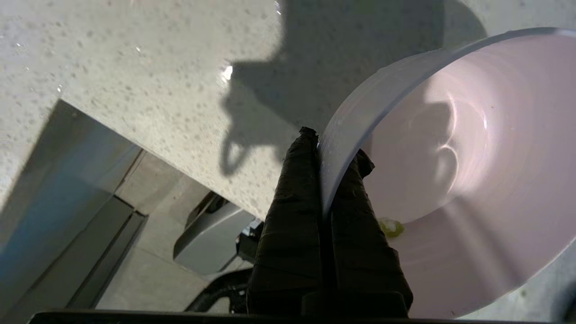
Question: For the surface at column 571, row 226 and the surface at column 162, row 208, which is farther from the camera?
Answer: The surface at column 162, row 208

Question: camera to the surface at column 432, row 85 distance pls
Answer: Approximately 6.3 inches

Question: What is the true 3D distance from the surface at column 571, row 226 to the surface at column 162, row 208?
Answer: Approximately 53.6 inches

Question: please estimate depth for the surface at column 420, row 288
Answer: Approximately 6.7 inches

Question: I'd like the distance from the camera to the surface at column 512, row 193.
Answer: Approximately 6.4 inches

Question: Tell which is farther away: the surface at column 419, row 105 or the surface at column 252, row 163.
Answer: The surface at column 252, row 163

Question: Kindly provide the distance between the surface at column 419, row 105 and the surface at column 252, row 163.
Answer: Approximately 4.8 inches

